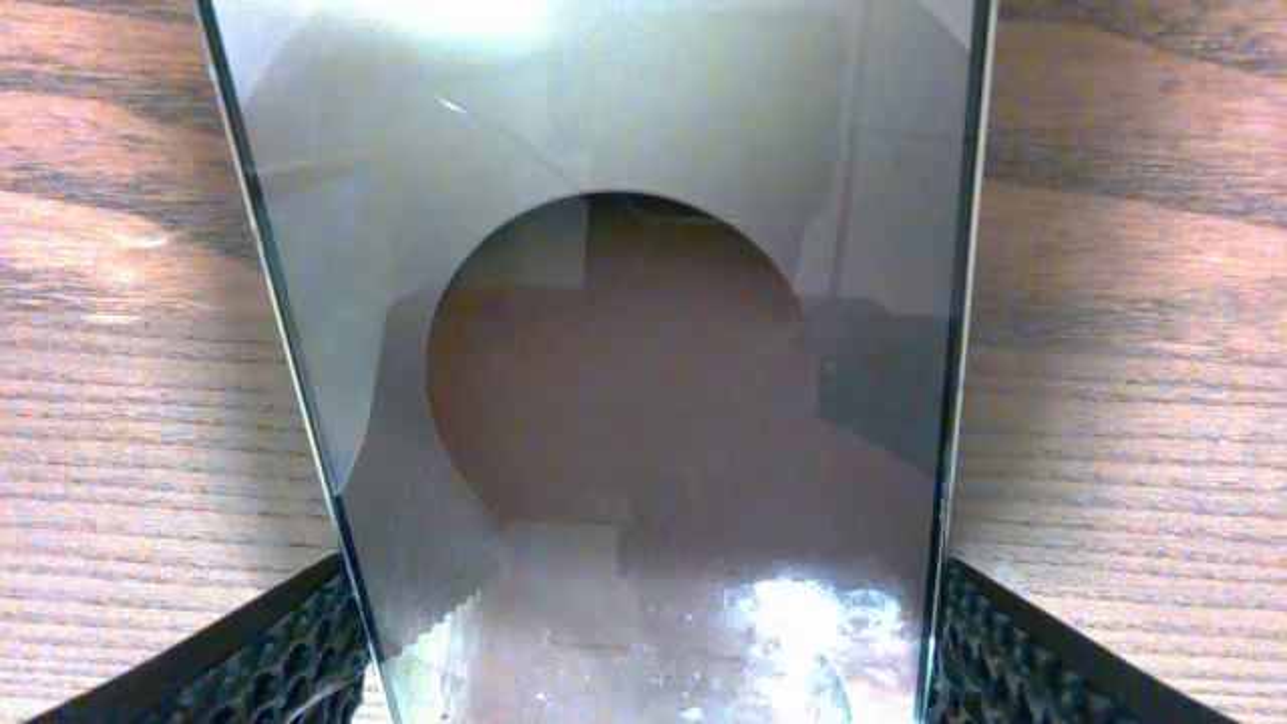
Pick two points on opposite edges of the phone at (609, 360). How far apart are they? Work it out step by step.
True size ~ 8.6 cm
Endpoints: (290, 360), (962, 360)
Size in pixels = 962 - 290 = 672 px
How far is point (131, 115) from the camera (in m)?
0.075
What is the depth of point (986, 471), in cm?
9.0
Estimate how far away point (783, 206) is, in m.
0.075
